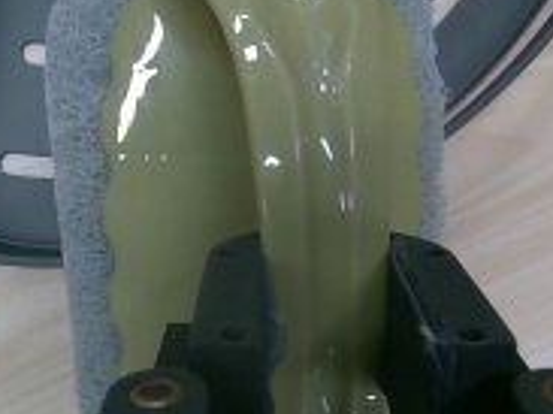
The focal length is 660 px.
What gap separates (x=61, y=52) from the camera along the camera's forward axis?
0.119 metres

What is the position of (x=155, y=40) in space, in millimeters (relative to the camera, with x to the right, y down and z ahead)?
(-19, -26, 107)

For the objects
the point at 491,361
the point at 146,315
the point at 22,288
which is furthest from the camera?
the point at 22,288

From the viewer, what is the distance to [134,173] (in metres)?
0.114

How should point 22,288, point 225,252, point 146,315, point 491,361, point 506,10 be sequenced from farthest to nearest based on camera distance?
1. point 506,10
2. point 22,288
3. point 146,315
4. point 225,252
5. point 491,361

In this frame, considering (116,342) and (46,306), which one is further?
(46,306)

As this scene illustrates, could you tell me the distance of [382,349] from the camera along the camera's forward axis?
0.338 ft

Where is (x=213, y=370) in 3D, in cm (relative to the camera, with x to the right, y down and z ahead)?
(-0.7, 1.9, 7.3)

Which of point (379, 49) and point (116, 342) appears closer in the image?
point (379, 49)

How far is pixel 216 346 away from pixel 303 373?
0.099 ft

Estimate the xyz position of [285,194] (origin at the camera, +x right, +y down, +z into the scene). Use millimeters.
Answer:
(1, -2, 95)

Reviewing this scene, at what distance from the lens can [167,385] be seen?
0.233 ft

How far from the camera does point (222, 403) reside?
7.4cm

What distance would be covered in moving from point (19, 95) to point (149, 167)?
14.3 centimetres

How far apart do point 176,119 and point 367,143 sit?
1.28 inches

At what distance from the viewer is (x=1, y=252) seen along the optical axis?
0.667 feet

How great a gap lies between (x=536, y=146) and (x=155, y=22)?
0.686 feet

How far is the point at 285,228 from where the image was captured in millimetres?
96

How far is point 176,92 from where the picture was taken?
0.358 ft

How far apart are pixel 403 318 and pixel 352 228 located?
0.016 meters

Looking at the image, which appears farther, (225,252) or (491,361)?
(225,252)

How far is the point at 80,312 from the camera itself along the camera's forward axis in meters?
0.135

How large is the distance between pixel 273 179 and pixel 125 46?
36 mm
